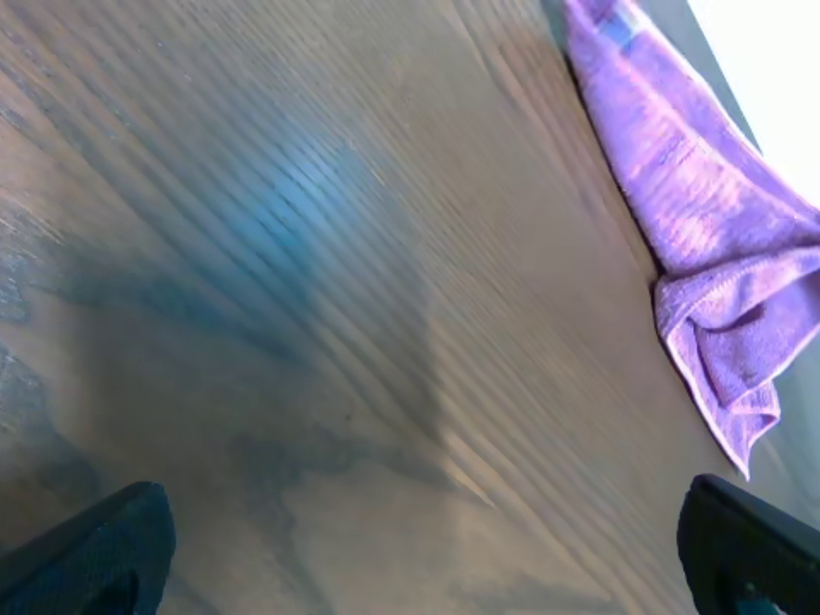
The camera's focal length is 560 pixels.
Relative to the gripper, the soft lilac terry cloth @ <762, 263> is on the right.
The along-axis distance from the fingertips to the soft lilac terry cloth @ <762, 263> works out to 24.4 cm.
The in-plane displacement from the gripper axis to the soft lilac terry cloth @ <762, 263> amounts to 21.1 cm to the right and 5.1 cm down.
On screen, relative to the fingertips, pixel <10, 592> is lower.
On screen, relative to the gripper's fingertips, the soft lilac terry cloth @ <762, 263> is higher.
